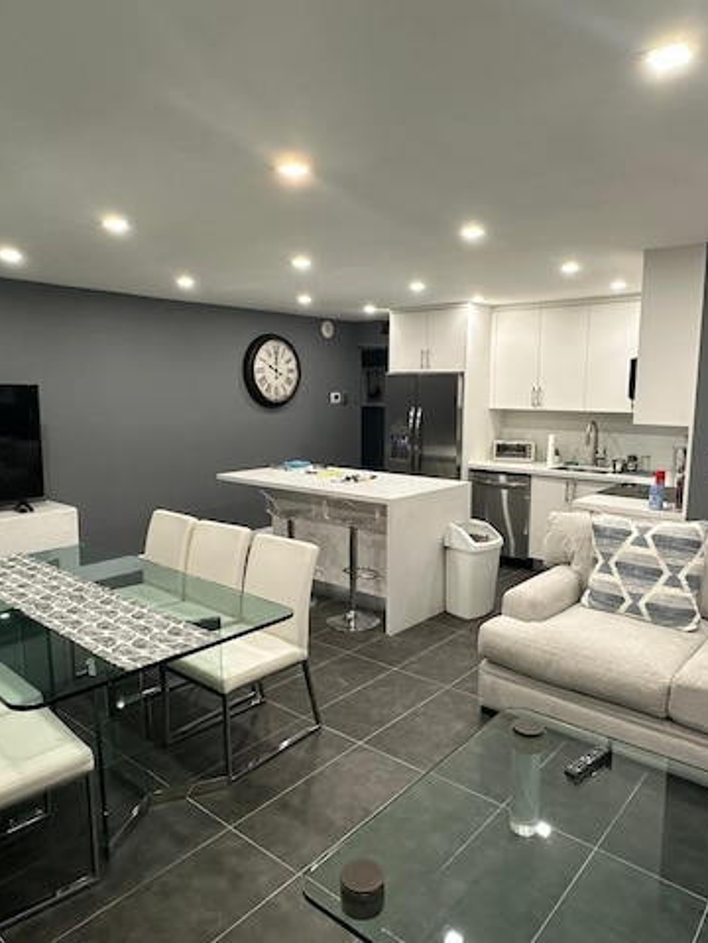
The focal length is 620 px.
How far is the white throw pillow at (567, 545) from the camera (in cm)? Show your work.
Opposite edges: (582, 511), (582, 581)
True size across the line of sight ≈ 39.0 cm
Apparent size = 581 - 511 = 70 px
Distance from the camera = focal length * true size / apparent size = 620 * 39.0 / 70 = 345.4 cm
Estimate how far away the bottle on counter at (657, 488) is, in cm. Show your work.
Opposite edges: (659, 469), (655, 511)
True size across the line of sight ≈ 27.7 cm
Apparent size = sqrt((659 - 655)^2 + (511 - 469)^2) = 42 px
Distance from the camera = focal length * true size / apparent size = 620 * 27.7 / 42 = 408.9 cm
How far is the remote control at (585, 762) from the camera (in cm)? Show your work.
Opposite edges: (567, 778), (610, 749)
True size across the line of sight ≈ 17.7 cm
Apparent size = sqrt((610 - 567)^2 + (778 - 749)^2) = 52 px
Distance from the camera = focal length * true size / apparent size = 620 * 17.7 / 52 = 211.0 cm
